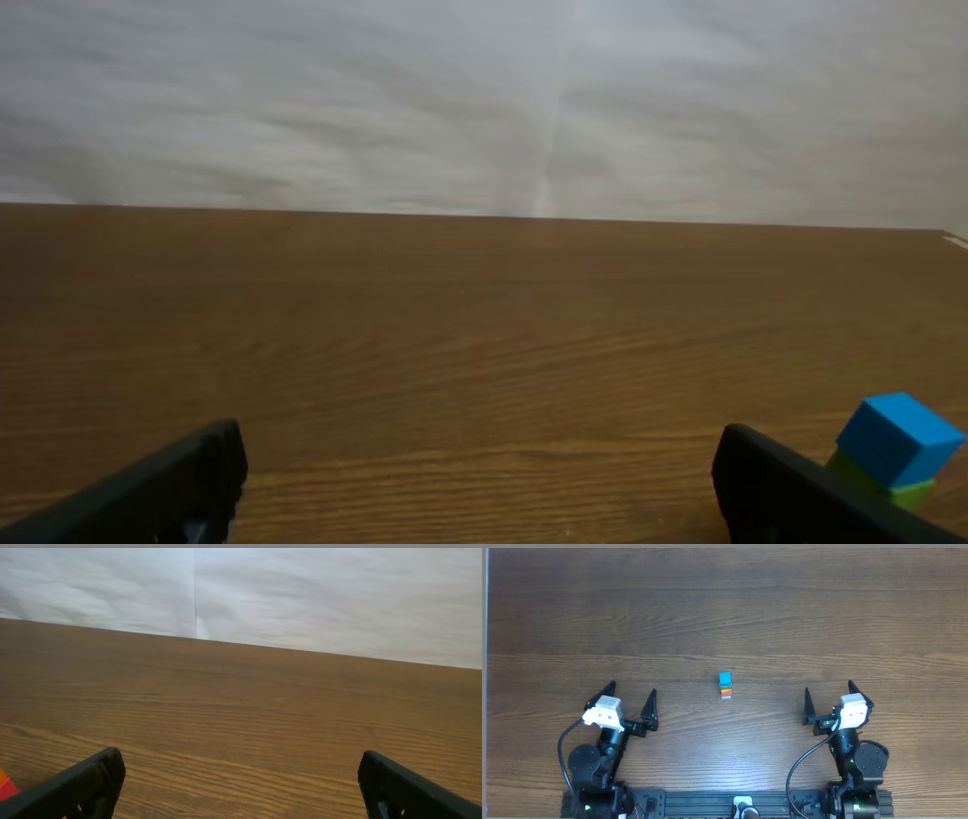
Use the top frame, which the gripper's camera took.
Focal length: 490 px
Right now, the blue cube at x=901, y=438 is 20.0 centimeters from the gripper tips.
